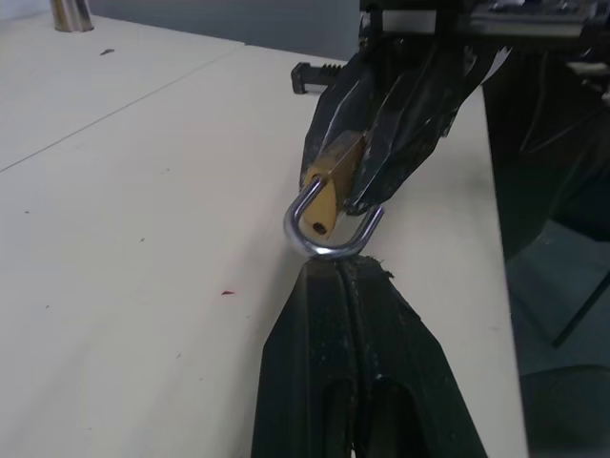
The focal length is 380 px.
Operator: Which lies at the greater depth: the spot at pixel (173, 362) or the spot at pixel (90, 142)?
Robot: the spot at pixel (90, 142)
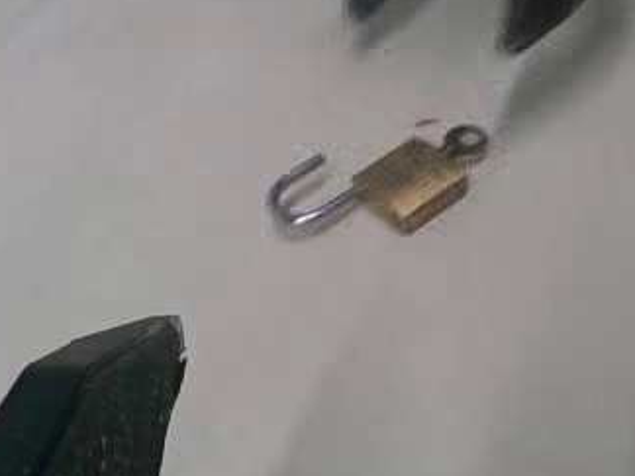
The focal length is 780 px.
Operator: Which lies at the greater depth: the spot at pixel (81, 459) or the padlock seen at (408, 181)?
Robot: the padlock seen at (408, 181)
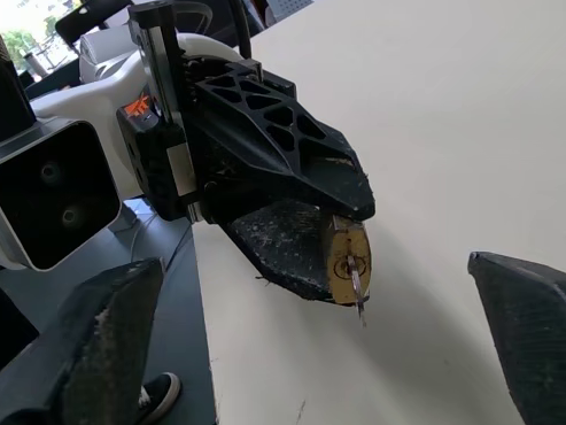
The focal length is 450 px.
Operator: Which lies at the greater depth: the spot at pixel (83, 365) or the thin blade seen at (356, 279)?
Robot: the thin blade seen at (356, 279)
